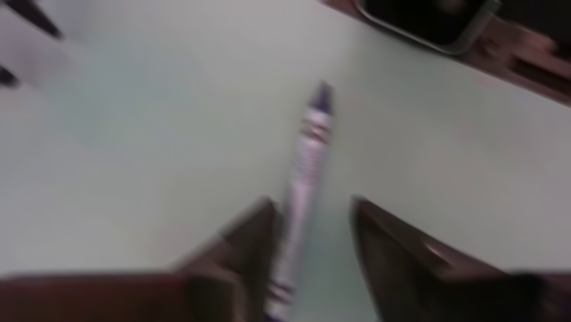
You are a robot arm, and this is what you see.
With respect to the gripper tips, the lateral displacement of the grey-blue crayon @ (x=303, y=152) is 0.4cm to the left.
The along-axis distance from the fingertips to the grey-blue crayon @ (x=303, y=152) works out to 1.1cm.
